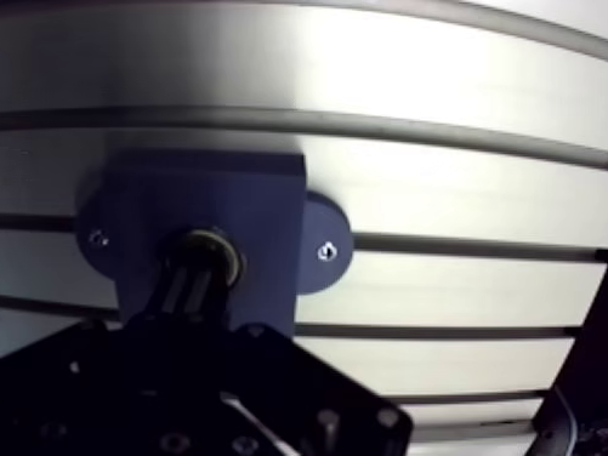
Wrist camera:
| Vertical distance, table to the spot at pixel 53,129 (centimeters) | 0.0 |
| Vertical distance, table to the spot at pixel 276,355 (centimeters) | 8.3 |
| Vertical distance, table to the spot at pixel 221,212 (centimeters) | 2.2 |
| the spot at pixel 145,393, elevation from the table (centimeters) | 10.4 |
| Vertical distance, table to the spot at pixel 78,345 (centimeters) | 8.3 |
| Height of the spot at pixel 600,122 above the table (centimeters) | 0.0 |
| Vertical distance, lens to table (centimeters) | 17.4 |
